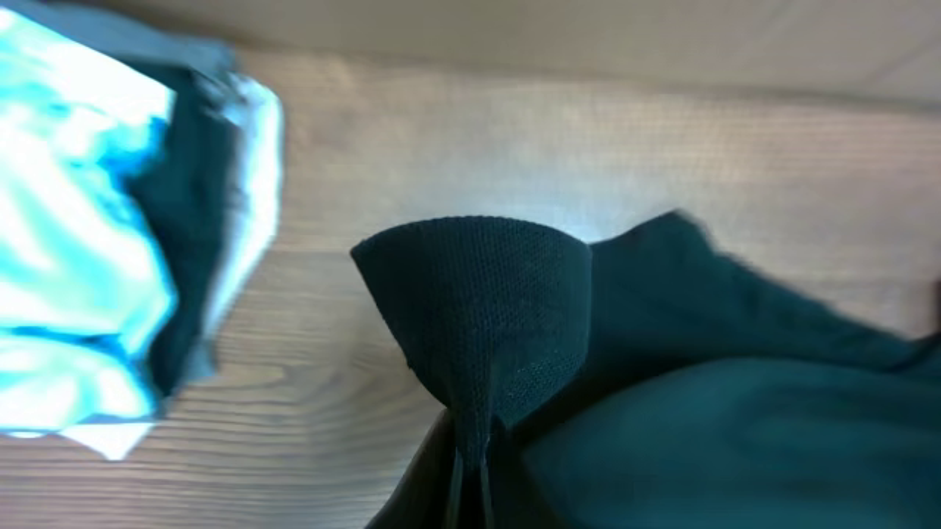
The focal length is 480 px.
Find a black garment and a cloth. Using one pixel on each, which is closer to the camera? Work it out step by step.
Black garment: pixel (178, 191), depth ≈ 26.9 cm
Cloth: pixel (687, 310), depth ≈ 33.9 cm
Comparison: 26.9 < 33.9
Closer to the camera: black garment
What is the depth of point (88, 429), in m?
0.327
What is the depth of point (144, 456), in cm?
33.6
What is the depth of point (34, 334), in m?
0.208
